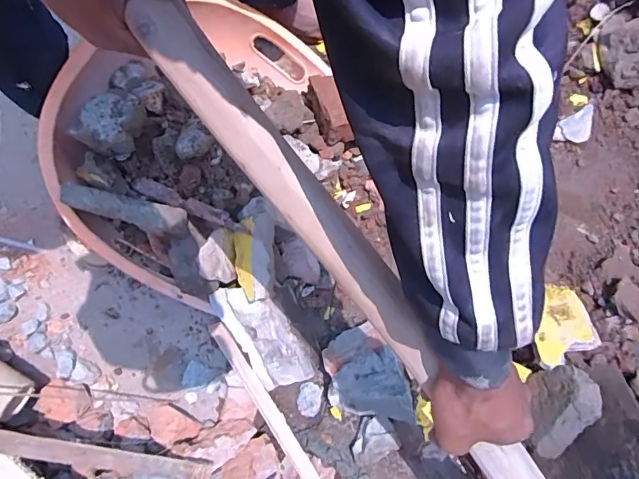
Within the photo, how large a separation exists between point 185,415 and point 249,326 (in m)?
0.134

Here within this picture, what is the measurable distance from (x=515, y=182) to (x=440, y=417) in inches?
7.75

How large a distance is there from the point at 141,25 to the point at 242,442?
1.503ft

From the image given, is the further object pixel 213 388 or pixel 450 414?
pixel 213 388

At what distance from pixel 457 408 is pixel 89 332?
1.712ft

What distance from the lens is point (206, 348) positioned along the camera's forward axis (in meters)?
0.644

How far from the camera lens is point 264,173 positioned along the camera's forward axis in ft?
0.977

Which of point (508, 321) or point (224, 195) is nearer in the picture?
point (508, 321)

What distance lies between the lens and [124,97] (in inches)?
23.18

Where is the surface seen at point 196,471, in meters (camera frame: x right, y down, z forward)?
(-0.133, 0.253, 0.516)

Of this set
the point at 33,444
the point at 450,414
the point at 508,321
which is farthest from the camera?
the point at 33,444

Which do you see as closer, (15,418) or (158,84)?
(15,418)

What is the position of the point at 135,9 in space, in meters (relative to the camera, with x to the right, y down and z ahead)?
(-0.104, -0.131, 0.269)

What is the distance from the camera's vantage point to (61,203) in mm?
561

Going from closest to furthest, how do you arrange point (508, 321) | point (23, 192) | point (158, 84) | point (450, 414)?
point (508, 321) → point (450, 414) → point (158, 84) → point (23, 192)

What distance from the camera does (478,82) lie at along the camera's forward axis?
0.156 m

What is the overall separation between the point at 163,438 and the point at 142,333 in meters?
0.150

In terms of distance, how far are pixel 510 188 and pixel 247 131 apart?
0.161m

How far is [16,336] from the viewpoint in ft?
2.068

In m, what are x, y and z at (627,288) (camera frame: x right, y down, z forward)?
(0.418, 0.066, 0.644)

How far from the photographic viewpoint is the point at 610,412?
0.542 metres

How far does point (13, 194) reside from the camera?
71.1cm

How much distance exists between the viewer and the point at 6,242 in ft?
2.216
